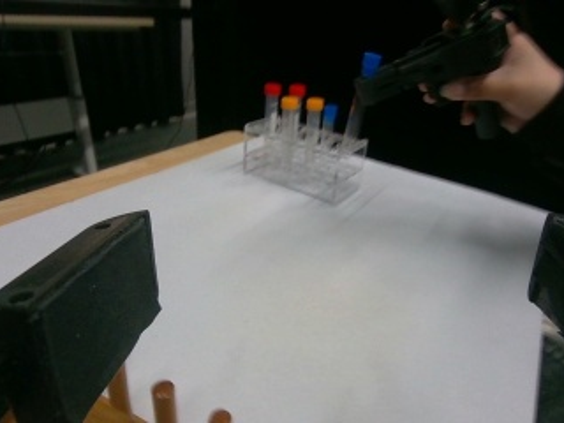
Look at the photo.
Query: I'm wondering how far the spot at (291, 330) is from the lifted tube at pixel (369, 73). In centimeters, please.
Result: Roughly 25.8 cm
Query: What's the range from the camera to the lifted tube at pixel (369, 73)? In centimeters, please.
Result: Roughly 37.9 cm
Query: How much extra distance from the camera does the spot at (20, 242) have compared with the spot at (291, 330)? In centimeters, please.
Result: Roughly 8.5 cm
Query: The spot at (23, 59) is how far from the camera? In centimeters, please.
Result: Roughly 183.4 cm
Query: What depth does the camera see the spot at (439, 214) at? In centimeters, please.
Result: Roughly 50.1 cm
